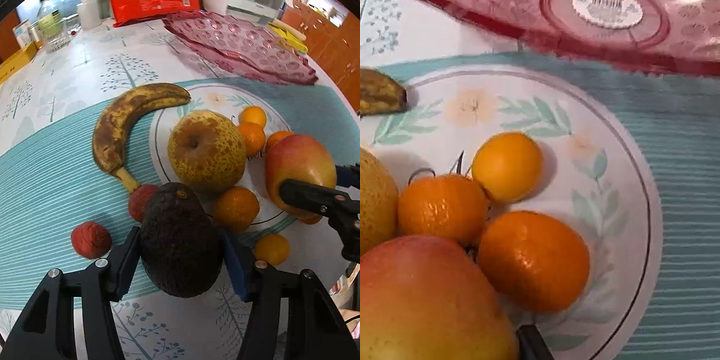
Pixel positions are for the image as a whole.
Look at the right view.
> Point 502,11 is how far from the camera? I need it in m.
0.229 meters
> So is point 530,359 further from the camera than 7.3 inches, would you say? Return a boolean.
false
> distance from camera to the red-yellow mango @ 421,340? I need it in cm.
8.2 centimeters
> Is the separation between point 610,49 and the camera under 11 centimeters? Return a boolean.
false
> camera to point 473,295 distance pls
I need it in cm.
9.7 centimeters
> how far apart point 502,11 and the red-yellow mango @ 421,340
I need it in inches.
8.4 inches
